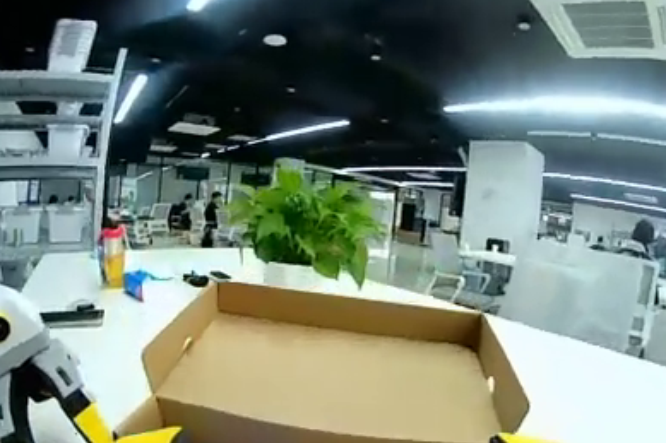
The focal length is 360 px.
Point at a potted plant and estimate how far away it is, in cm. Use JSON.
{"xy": [305, 228], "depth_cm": 73.2}
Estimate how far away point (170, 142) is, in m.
4.972
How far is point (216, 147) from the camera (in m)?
5.200
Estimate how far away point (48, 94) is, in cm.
176.4
